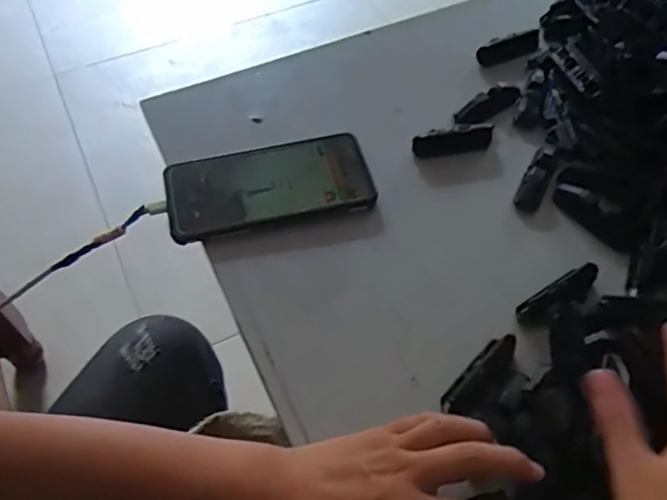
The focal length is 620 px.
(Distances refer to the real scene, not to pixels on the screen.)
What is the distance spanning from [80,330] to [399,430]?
2.576ft

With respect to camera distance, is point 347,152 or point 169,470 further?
point 347,152

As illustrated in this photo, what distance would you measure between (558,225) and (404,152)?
144mm

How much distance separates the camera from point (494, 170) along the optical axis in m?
0.549

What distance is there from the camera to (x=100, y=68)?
1522mm

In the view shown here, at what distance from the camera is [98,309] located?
100.5cm

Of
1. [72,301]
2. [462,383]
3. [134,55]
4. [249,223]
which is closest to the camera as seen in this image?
[462,383]

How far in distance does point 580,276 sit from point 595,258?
0.100 feet

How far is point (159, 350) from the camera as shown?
1.970ft

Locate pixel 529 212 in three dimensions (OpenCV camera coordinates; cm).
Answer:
(16.4, -3.1, 52.4)

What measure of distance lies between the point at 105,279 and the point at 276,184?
0.560 m

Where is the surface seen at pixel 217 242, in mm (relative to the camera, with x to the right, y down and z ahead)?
(-94, -6, 496)

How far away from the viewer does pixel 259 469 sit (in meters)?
0.363

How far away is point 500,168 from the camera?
0.548 metres

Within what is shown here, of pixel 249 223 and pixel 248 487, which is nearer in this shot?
pixel 248 487

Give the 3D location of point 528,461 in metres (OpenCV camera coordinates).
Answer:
(0.110, 0.120, 0.355)

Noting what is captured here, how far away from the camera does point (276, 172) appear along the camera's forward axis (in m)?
0.524

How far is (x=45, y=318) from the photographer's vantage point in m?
0.987

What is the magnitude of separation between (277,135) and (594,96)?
0.284 meters

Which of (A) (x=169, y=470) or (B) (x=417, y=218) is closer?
(A) (x=169, y=470)

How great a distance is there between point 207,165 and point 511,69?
0.319 meters

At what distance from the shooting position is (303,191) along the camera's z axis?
515 millimetres

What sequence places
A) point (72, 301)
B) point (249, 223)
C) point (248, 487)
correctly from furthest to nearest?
point (72, 301) → point (249, 223) → point (248, 487)
